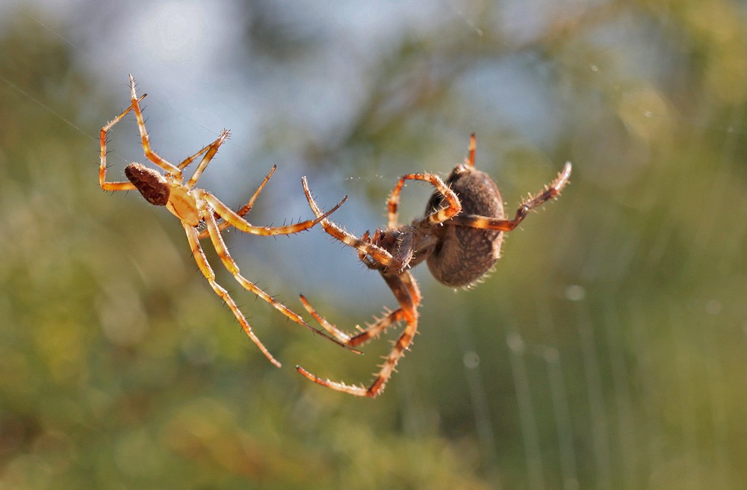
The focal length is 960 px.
the spider @ <199, 211> depth estimate - 7.5 centimetres
